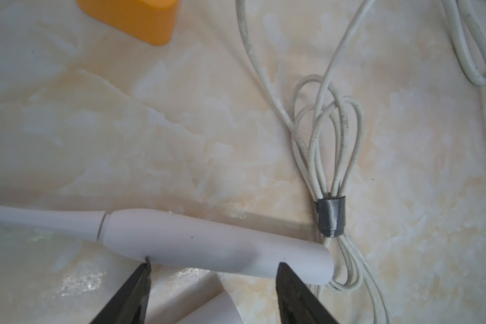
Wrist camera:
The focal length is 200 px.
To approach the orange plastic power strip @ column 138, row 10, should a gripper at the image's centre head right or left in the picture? Left.
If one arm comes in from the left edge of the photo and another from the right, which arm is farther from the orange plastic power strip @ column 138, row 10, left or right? Right.
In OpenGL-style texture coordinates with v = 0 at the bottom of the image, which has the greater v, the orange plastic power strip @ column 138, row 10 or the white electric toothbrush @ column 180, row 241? The orange plastic power strip.
